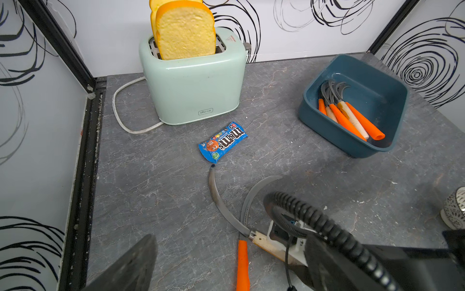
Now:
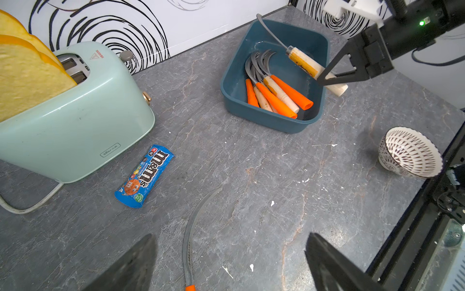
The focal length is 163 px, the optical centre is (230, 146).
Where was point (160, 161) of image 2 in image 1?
[237, 135]
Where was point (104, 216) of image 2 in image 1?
[185, 159]
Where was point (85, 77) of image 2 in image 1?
[221, 51]
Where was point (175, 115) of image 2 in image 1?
[253, 106]
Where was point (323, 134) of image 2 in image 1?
[385, 169]
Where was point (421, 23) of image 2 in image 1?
out of view
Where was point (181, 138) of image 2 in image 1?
[254, 125]
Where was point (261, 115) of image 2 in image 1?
[334, 129]
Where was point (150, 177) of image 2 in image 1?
[227, 144]
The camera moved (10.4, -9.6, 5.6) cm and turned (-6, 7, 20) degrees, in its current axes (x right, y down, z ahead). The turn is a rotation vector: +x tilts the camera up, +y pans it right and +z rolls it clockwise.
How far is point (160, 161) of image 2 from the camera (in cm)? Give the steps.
In image 1: (237, 135)
Lens distortion: small
Corrected for the turn = (237, 135) rotated by (6, -7, -20) degrees = (210, 120)
Shift in x = 210 - 160 = 50 px
Pixels from centre = 210 - 230 = -20 px
Depth = (focal length * move right - pixels from centre * move ahead) / shift = (163 * 10.4 - (-20) * 5.6) / 50 = (1695.2 - (-112)) / 50 = 1807.2 / 50 = 36.1 cm
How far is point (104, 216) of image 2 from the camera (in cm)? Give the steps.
In image 1: (185, 159)
Lens distortion: small
Corrected for the turn = (185, 159) rotated by (6, -7, -20) degrees = (168, 161)
Shift in x = 168 - 104 = 64 px
Pixels from centre = 168 - 230 = -62 px
Depth = (focal length * move right - pixels from centre * move ahead) / shift = (163 * 10.4 - (-62) * 5.6) / 64 = (1695.2 - (-347.2)) / 64 = 2042.4 / 64 = 31.9 cm
